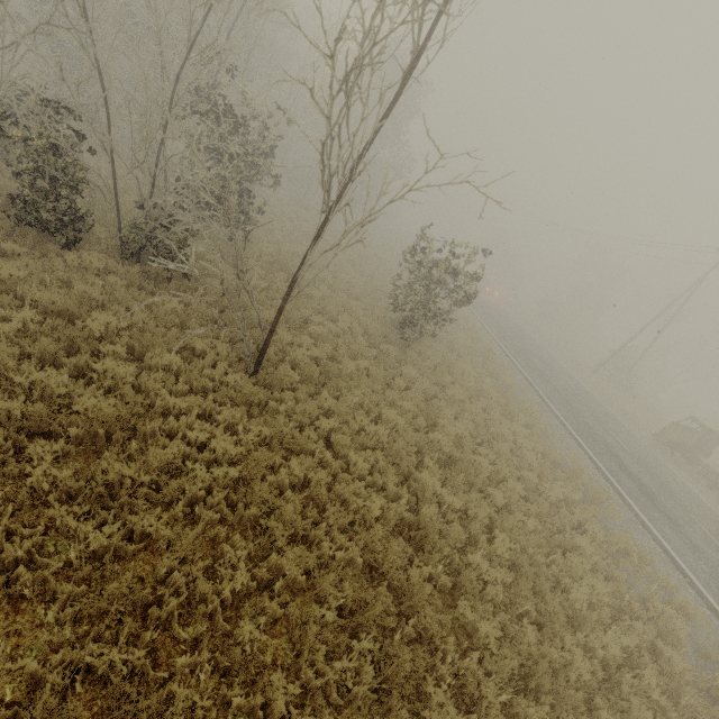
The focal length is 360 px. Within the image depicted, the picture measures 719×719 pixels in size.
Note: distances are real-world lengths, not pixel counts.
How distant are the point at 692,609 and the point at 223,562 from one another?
434 inches

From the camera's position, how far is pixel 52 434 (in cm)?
561

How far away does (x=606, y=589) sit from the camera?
25.6ft

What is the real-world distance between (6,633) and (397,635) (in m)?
4.57

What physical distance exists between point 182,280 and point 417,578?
32.2 feet

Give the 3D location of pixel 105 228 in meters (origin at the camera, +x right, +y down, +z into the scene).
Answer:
(-7.85, -4.04, 11.09)

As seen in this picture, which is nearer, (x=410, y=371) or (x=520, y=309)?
(x=410, y=371)

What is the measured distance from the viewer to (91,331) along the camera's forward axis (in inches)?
290

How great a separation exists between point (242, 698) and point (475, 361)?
15.8 meters

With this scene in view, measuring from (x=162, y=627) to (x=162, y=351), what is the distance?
5396mm

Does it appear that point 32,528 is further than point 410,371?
No

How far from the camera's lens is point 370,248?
95.1ft

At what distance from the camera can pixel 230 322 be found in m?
10.2

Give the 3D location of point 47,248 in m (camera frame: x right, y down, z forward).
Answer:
(-7.86, -2.79, 9.06)

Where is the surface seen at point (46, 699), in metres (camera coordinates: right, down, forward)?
(-2.75, 2.99, 3.16)

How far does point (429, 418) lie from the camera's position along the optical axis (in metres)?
11.1

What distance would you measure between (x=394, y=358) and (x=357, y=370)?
7.82 ft

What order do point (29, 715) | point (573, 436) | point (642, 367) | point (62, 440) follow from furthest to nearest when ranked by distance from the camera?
point (642, 367) > point (573, 436) > point (62, 440) > point (29, 715)

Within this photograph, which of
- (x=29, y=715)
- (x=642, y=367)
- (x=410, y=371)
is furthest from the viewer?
(x=642, y=367)

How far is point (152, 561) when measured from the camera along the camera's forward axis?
191 inches

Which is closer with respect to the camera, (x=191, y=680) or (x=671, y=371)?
(x=191, y=680)

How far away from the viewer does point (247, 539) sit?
5668 mm
